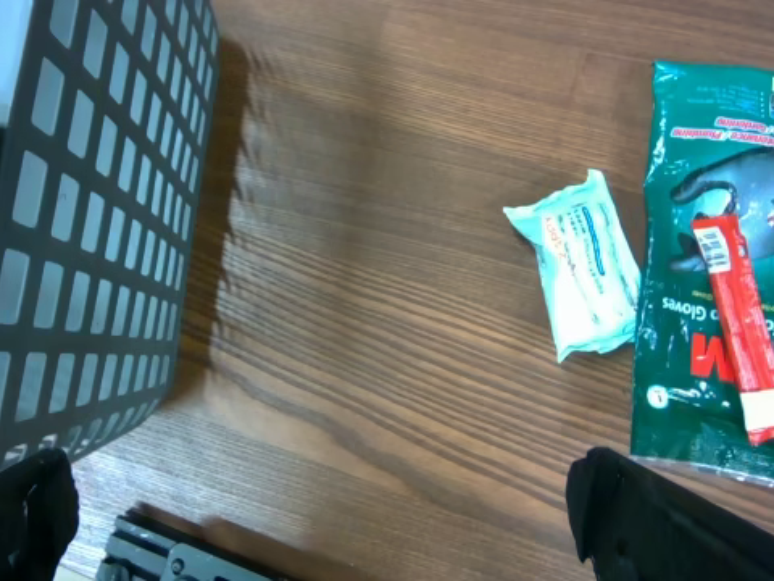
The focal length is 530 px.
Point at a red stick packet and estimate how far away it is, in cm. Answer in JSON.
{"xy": [768, 405], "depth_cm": 34.4}
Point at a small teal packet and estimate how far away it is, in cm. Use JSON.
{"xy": [571, 226], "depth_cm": 36.0}
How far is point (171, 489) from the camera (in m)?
0.407
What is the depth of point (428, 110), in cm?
42.6
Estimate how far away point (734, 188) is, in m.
0.365
